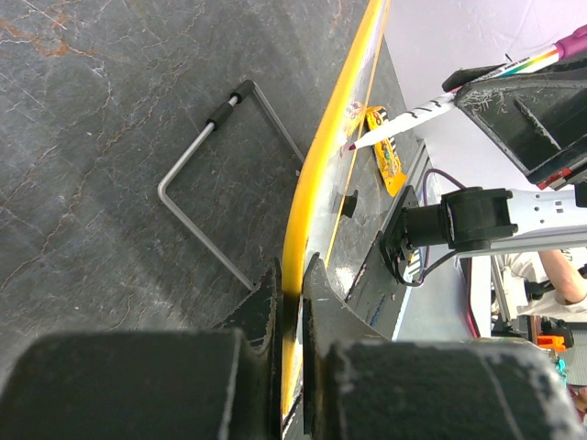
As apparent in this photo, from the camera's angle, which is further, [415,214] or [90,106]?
[415,214]

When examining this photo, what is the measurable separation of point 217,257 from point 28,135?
0.422 feet

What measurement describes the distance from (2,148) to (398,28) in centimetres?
70.1

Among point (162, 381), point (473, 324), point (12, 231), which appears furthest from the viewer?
point (473, 324)

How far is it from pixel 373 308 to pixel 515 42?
1.784 feet

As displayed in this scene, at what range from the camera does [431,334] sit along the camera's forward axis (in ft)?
2.066

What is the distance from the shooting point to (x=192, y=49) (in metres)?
0.264

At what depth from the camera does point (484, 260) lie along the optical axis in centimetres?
112.7

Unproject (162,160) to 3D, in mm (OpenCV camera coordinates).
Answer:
(-87, -38, 229)

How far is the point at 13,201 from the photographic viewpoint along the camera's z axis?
0.160 m

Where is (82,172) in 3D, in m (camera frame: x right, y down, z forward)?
(-0.113, -0.025, 0.186)

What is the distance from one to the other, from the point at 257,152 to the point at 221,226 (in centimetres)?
8.1

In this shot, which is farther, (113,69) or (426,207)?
(426,207)

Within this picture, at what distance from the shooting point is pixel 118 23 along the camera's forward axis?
0.217m

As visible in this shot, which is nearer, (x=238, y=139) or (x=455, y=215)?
(x=238, y=139)

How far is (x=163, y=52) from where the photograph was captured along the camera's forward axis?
0.242 metres

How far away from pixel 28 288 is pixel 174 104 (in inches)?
5.63

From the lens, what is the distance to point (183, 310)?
0.737ft

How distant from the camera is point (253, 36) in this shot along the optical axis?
1.083 ft

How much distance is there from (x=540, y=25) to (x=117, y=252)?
0.738 metres

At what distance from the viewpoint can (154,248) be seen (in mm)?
214

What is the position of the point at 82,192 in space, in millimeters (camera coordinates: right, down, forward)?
(-113, -15, 185)

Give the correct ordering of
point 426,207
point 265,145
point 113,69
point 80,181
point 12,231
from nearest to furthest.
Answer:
point 12,231 → point 80,181 → point 113,69 → point 265,145 → point 426,207
